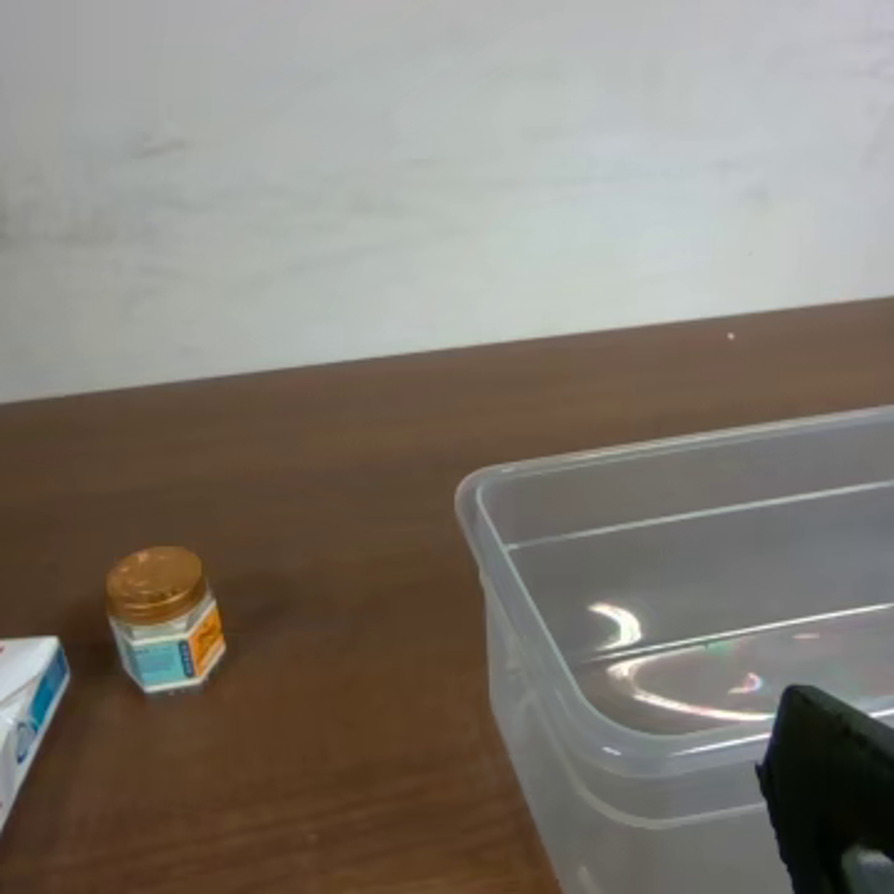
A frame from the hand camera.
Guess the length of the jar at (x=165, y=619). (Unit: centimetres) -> 5.9 centimetres
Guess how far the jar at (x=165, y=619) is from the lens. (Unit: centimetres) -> 31.8 centimetres
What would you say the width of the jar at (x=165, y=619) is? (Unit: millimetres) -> 40 millimetres
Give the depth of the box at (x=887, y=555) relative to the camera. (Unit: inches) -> 13.2 inches
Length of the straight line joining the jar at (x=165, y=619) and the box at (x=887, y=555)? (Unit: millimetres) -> 298 millimetres
